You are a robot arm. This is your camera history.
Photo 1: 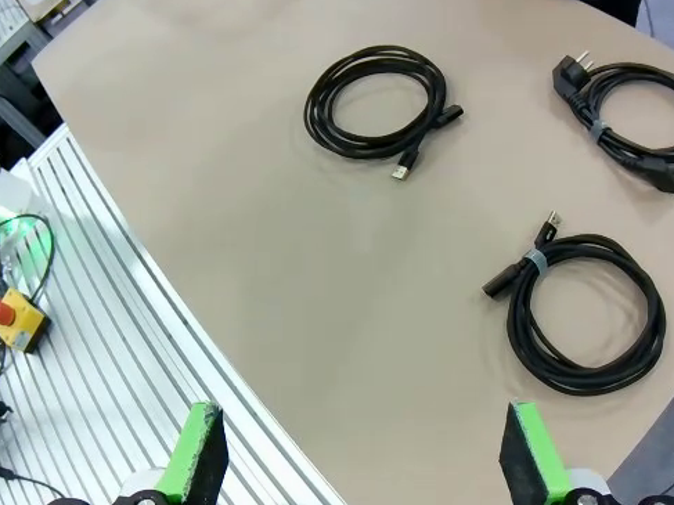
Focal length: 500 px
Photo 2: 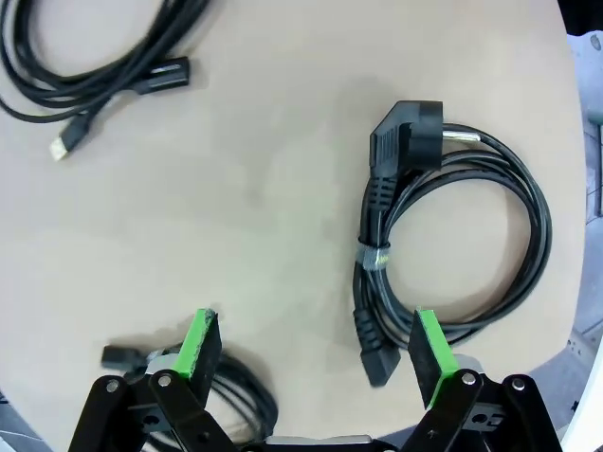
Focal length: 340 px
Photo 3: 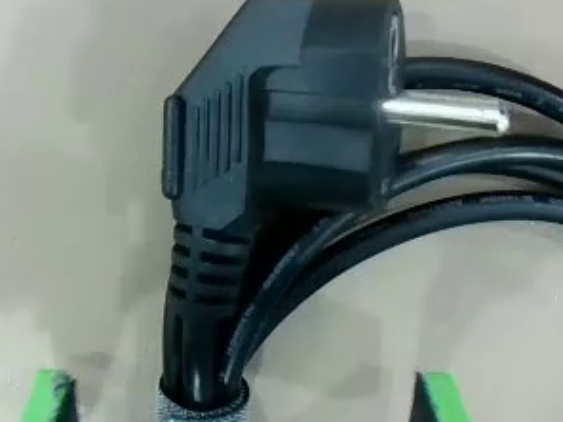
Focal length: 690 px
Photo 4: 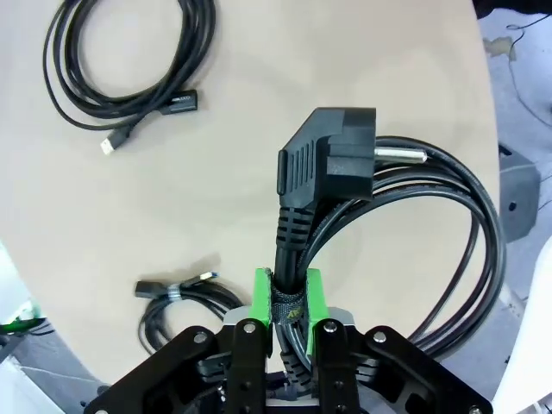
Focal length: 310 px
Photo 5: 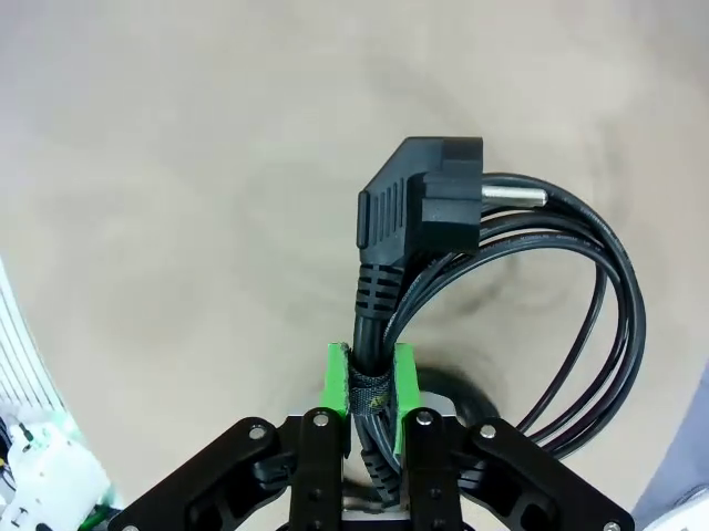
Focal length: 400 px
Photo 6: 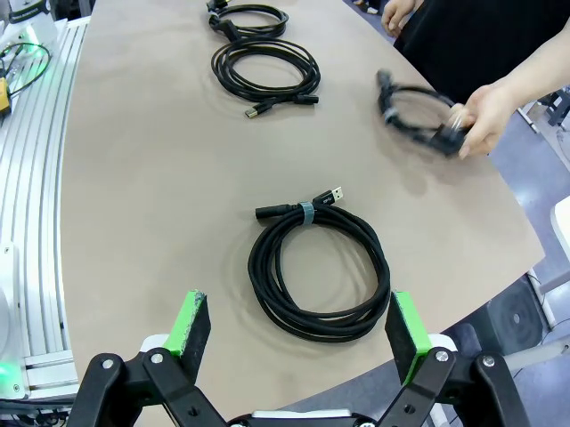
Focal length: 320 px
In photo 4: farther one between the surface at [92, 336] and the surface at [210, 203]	surface at [92, 336]
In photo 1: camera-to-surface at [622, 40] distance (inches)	19.2
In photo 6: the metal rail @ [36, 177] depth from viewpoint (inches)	17.9
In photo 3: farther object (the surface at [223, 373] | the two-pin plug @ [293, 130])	surface at [223, 373]
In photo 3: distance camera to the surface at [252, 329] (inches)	5.4
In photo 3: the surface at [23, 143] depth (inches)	5.1
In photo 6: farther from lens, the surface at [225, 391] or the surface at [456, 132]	surface at [456, 132]
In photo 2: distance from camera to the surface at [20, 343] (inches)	8.6
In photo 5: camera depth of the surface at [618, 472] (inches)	11.9
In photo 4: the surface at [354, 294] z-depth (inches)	12.4
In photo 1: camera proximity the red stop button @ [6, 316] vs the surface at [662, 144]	surface at [662, 144]
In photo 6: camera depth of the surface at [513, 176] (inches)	73.3
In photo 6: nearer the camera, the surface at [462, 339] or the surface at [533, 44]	surface at [533, 44]
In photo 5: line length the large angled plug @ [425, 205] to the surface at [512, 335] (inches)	6.3
